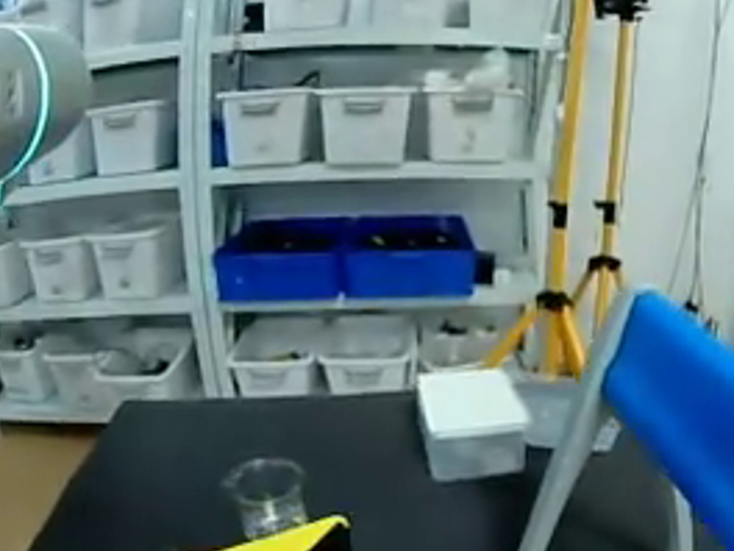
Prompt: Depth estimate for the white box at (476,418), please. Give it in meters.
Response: around 0.578 meters

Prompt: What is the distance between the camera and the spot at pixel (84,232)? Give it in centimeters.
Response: around 234.8 centimeters

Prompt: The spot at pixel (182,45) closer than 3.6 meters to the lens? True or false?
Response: true

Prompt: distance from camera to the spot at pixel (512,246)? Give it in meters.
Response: around 2.377 meters

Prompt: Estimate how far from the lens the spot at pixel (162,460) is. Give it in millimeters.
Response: around 655 millimeters

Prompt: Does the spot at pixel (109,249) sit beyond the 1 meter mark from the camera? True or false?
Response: true

